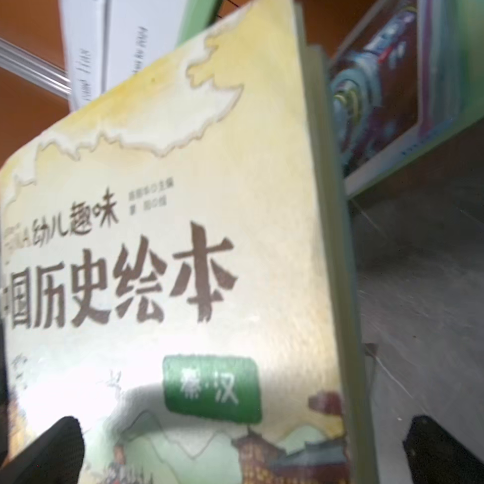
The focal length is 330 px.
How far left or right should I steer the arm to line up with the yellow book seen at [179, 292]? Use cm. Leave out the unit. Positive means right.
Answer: -1.8
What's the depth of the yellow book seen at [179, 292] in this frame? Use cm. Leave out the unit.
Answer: 8.9
